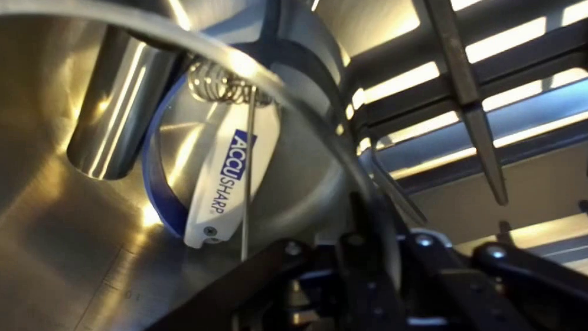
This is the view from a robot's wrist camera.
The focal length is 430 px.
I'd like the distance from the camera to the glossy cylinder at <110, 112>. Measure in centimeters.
Around 18.8cm.
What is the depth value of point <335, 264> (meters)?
Around 0.123m.
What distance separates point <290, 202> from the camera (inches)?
Around 9.0in.
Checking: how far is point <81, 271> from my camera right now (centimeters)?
Around 20.5cm.
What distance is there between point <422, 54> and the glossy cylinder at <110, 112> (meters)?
Around 0.218m.
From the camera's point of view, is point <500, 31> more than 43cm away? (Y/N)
N.
